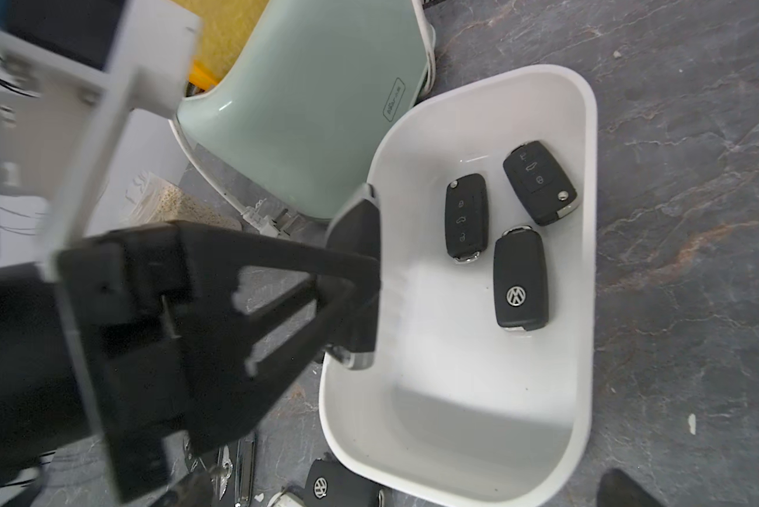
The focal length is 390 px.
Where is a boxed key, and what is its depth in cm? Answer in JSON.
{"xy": [520, 279], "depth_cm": 25.7}
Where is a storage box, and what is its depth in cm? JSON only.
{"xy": [463, 421], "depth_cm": 25.8}
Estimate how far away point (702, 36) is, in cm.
27.0
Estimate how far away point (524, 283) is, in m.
0.253
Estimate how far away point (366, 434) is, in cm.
25.7
